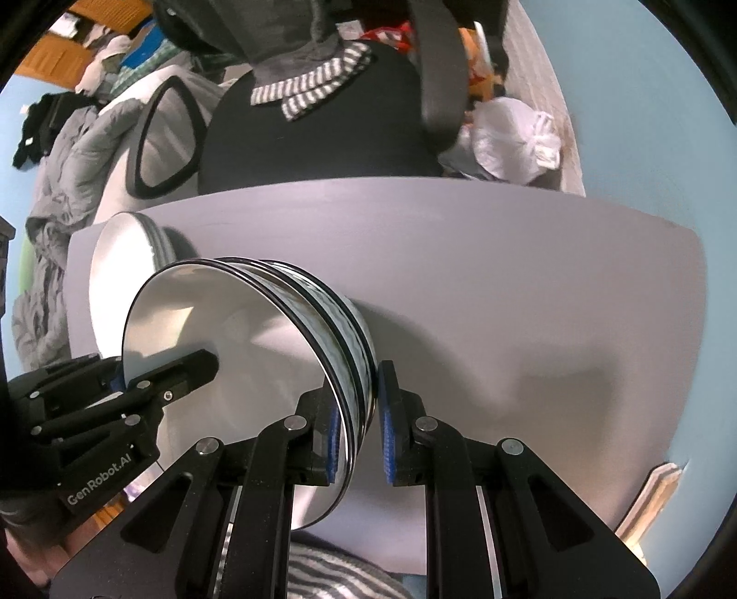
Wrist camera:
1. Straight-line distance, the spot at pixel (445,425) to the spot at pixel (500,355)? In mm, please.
around 115 mm
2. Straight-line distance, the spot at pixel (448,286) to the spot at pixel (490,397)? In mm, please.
around 83 mm
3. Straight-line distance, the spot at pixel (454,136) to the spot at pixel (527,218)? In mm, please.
around 142 mm
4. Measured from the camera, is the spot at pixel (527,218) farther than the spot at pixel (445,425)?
yes
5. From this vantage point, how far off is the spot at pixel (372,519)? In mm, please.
around 204 mm
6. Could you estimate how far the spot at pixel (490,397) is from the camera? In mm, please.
around 174 mm
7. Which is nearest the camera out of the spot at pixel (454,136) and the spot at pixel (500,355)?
the spot at pixel (500,355)
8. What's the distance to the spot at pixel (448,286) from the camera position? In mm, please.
around 177 mm
